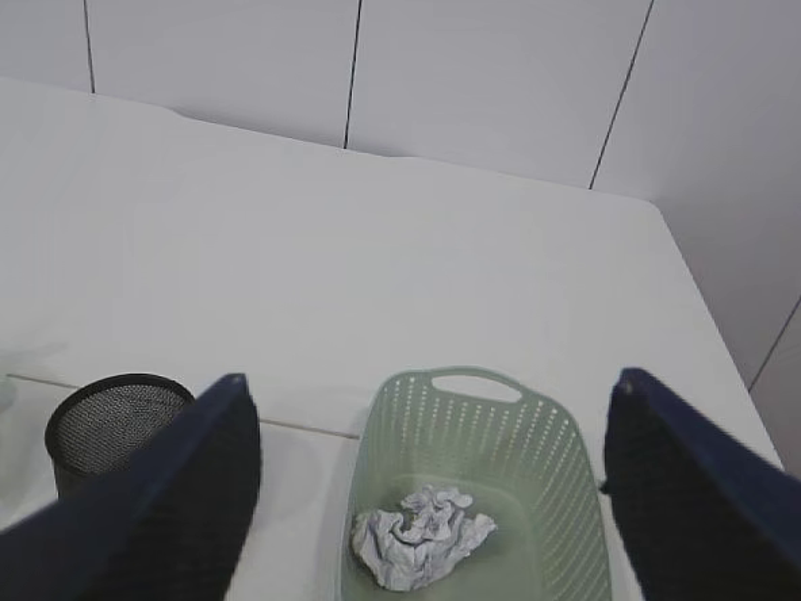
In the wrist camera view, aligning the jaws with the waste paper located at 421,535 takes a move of 2 mm left and 274 mm down.
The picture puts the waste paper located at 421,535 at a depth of 432 mm.
